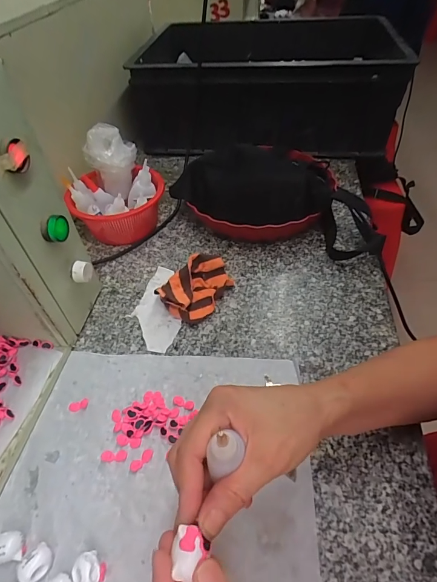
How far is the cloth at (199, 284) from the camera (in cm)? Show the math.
Endpoints: (169, 312), (223, 259)
Physical size ≈ 10.1 cm
Apparent size = √((223 - 169)² + (312 - 259)²) = 76 px
Focal length ≈ 350 px
Depth = focal length · physical size / apparent size = 350 · 10.1 / 76 = 46.5 cm
